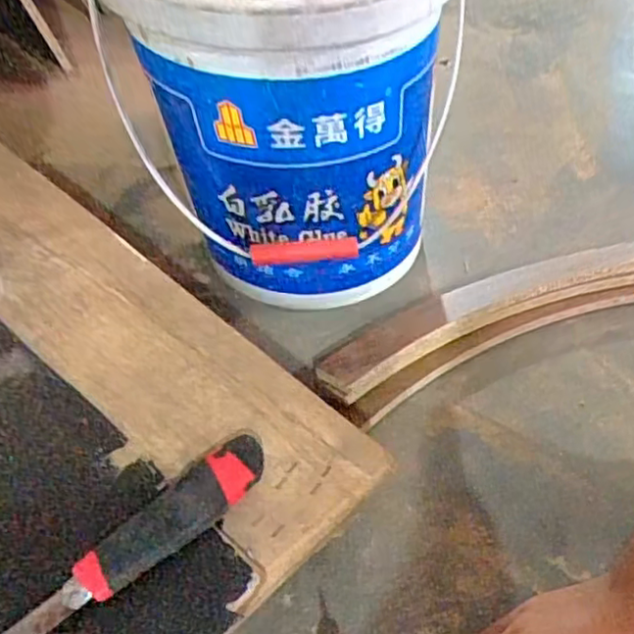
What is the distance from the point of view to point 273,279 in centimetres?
72.1

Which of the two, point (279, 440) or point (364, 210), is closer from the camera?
point (279, 440)

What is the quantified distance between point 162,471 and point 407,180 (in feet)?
1.197

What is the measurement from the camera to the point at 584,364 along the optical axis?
2.183 ft

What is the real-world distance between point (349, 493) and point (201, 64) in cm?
34.6

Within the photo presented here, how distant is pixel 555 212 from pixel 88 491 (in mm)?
655

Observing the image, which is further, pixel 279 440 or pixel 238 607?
pixel 279 440

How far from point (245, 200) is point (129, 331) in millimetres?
167

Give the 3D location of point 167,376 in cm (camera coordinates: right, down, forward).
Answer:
(-11.4, 5.0, 53.6)

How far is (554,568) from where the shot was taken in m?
0.508

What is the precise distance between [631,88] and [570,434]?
0.671 meters

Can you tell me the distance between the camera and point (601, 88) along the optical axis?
102.8 cm

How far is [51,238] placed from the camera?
25.56 inches

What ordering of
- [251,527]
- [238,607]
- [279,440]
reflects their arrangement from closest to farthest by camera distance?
1. [238,607]
2. [251,527]
3. [279,440]

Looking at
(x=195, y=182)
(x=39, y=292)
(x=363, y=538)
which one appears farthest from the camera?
(x=195, y=182)

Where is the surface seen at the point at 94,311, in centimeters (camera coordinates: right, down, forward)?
(-17.9, 0.1, 58.9)

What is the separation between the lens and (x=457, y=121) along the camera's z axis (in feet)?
2.959

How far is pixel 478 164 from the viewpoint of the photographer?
0.878m

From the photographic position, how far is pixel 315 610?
50.8 cm

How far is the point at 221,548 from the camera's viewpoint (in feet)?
1.400

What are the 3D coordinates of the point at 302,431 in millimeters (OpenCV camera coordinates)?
(-10, 87, 491)

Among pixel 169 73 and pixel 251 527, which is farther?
pixel 169 73

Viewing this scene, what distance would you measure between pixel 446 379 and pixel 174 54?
0.362 metres
